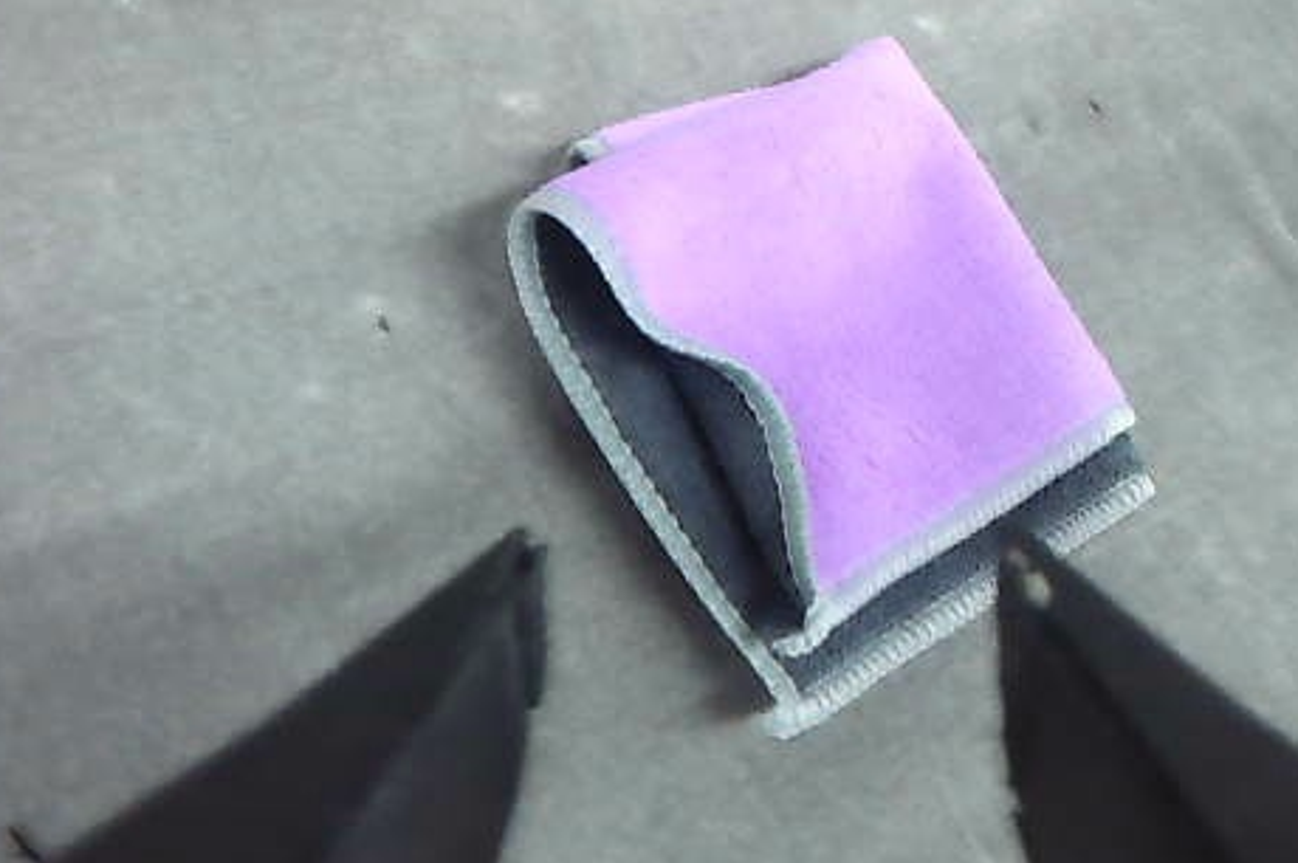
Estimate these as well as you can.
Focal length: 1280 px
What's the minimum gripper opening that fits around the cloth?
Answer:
11.5 centimetres
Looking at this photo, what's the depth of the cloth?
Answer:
27.8 centimetres
